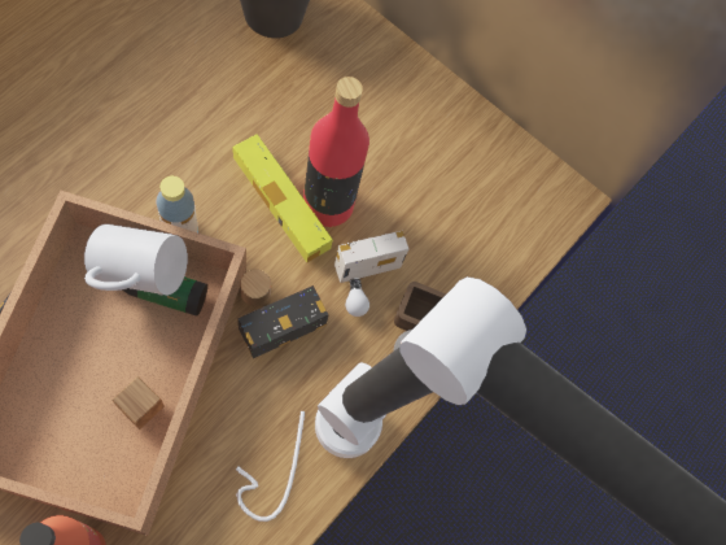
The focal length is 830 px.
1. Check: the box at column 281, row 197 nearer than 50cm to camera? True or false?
false
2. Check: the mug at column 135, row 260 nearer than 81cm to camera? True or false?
false
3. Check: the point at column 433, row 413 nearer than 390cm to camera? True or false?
true
